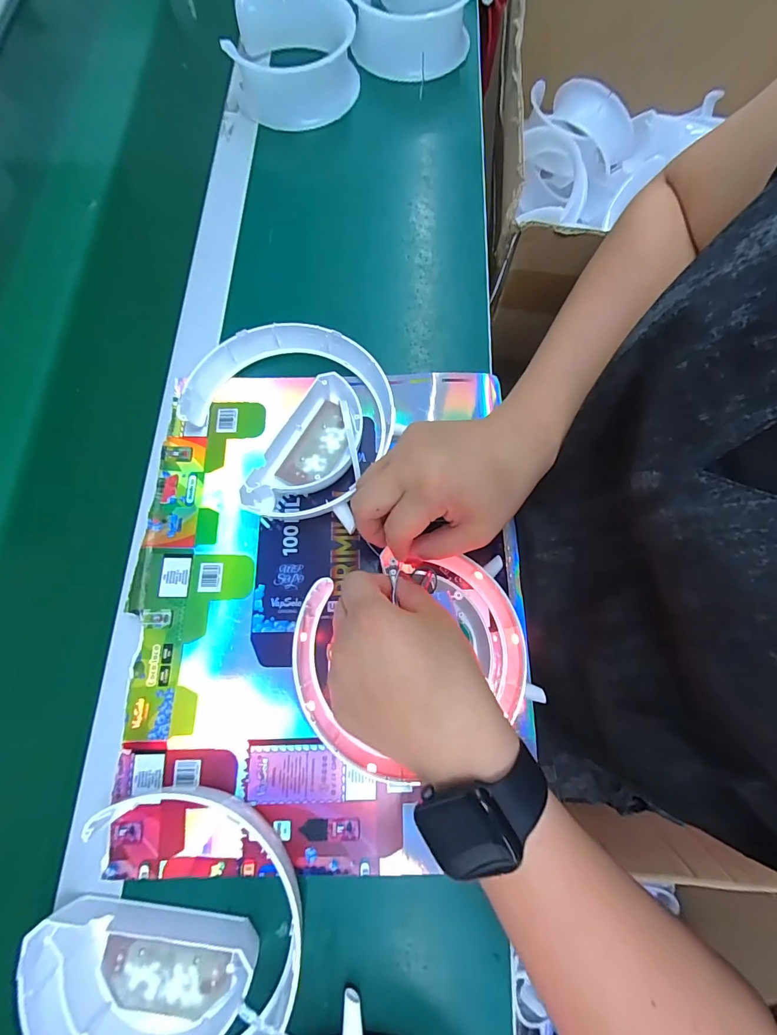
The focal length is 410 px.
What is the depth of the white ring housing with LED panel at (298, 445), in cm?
34.0
